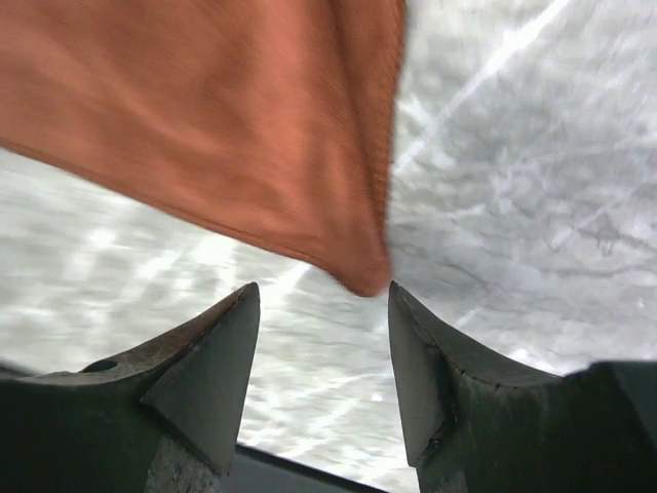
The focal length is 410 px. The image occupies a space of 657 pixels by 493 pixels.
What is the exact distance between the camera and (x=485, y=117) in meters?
0.154

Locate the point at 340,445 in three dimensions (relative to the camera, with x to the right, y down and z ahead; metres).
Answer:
(0.002, 0.121, 0.242)

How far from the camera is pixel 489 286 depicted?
18.5 centimetres

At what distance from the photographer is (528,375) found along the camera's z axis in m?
0.068

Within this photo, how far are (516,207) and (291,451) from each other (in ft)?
0.642

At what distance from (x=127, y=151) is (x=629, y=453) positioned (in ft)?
0.614

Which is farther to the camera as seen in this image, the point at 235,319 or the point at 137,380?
the point at 235,319

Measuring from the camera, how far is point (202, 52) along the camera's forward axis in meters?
0.149

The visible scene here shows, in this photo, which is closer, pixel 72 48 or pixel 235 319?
pixel 235 319

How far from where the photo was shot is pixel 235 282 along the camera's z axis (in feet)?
0.656

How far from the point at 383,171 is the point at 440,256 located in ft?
0.157

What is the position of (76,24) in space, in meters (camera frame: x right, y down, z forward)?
(-0.098, -0.083, 0.151)

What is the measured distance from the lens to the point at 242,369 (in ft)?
0.403

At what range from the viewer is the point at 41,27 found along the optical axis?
15.3 centimetres

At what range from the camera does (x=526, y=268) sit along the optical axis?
179 millimetres

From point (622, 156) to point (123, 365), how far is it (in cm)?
17.9
